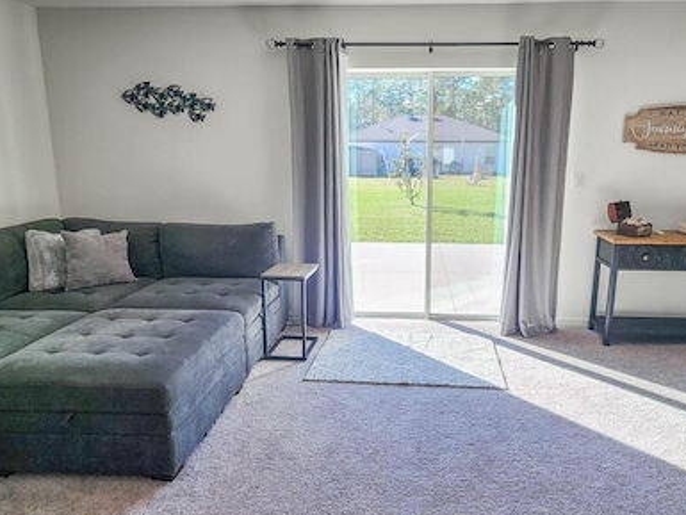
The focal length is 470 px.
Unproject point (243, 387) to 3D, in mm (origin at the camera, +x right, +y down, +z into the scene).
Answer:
(-578, 779, 2957)

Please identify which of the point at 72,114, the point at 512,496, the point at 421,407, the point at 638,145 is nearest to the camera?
the point at 512,496

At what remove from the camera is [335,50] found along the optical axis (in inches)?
132

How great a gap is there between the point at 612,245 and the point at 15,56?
4463 mm

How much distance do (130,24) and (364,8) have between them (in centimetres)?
177

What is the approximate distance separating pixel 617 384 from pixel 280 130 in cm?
296

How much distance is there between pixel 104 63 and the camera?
12.5 feet

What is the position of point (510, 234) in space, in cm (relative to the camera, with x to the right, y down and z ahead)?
(129, -18, 344)

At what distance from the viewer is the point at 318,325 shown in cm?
381

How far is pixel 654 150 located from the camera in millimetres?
3250

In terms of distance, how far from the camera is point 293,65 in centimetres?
343

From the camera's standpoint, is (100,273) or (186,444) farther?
(100,273)

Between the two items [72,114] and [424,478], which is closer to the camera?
[424,478]

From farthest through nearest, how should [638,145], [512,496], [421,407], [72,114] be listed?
[72,114] > [638,145] > [421,407] > [512,496]

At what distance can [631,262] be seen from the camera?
3.04 metres

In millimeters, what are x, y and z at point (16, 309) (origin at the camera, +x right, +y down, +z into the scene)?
(-1896, 296, 3036)

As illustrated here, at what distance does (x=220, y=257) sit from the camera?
355 cm

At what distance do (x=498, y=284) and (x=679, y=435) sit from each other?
1.83 m

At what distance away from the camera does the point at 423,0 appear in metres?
3.26

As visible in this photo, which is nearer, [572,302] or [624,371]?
[624,371]

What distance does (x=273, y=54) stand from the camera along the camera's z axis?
360 centimetres

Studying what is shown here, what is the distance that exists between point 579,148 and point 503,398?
6.50ft

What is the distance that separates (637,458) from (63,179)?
173 inches
